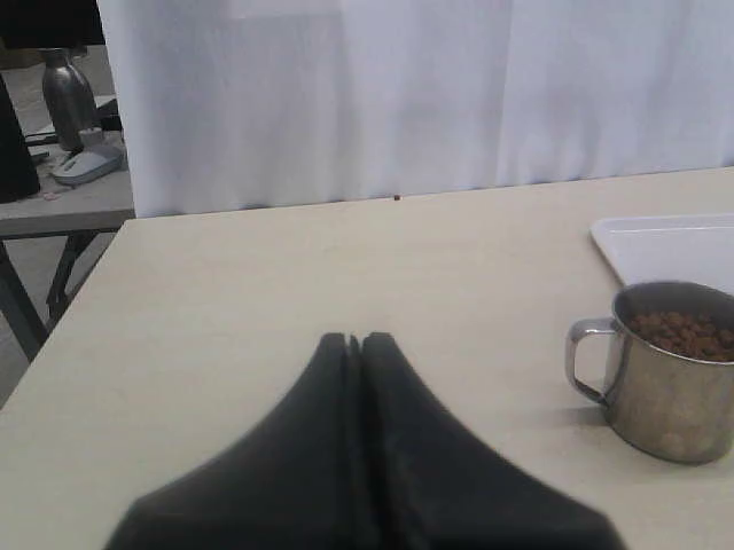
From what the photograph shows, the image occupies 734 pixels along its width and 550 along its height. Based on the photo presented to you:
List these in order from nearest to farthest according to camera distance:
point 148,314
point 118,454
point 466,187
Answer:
1. point 118,454
2. point 148,314
3. point 466,187

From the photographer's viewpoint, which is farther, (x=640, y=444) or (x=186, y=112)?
(x=186, y=112)

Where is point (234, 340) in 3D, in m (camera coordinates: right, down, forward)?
(-0.106, 0.074, 0.458)

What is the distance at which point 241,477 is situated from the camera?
63 millimetres

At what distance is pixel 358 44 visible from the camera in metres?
0.586

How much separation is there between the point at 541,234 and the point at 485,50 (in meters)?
0.204

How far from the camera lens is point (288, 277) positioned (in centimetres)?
53.7

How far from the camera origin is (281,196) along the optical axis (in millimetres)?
671

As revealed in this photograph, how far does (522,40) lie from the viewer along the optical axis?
1.974 ft

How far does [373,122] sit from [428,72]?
7.9 cm

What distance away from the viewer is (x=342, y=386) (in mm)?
91

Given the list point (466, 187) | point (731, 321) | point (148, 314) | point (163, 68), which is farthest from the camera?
point (466, 187)

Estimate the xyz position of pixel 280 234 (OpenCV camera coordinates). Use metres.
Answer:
(-0.092, -0.016, 0.617)

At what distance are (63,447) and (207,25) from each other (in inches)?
15.85

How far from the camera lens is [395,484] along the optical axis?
0.204ft

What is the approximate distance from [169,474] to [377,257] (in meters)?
0.282

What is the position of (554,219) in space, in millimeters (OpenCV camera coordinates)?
(204, -32, 609)

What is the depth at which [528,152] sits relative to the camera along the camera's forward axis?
0.671 meters

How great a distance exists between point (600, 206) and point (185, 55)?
18.55 inches

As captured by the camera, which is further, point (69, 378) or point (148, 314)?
point (148, 314)

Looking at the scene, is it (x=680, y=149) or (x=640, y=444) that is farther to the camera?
(x=680, y=149)

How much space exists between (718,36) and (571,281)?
1.145 ft

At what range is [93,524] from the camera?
0.321m
